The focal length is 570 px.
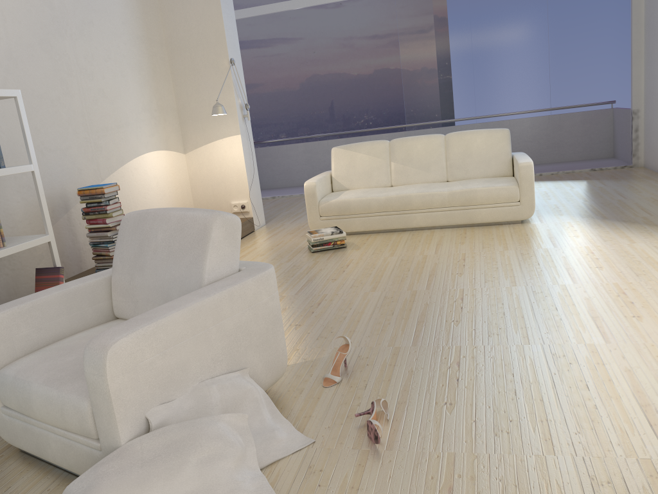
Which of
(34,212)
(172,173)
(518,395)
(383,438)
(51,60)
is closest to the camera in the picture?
(383,438)

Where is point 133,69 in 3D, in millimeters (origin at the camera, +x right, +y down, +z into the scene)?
(-1916, -1739, 5599)

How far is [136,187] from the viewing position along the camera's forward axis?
5.52 metres

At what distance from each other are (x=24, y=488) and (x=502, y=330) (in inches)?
86.9

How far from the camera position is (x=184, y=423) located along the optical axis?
185 cm

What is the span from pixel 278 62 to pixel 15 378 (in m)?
11.7

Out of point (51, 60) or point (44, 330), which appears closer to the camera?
point (44, 330)

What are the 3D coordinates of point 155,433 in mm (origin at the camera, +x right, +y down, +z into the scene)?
(-553, 594, 1820)

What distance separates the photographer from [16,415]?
2.18m

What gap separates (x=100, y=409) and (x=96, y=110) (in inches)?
152

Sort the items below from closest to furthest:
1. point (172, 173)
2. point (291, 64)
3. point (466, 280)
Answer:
point (466, 280), point (172, 173), point (291, 64)

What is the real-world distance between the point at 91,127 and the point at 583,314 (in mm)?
4140

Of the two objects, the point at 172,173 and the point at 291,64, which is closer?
the point at 172,173

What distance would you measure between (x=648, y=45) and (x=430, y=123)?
2866 mm

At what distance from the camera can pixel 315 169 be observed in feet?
32.7

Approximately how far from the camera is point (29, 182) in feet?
13.8

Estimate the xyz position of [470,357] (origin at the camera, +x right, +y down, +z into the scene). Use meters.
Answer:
(0.66, 0.51, 2.65)

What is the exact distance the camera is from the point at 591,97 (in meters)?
7.68

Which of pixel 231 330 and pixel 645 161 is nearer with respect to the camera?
pixel 231 330

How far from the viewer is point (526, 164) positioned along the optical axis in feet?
16.8

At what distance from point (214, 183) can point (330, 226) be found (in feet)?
5.35

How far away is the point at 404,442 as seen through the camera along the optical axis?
205 centimetres

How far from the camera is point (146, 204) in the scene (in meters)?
5.68
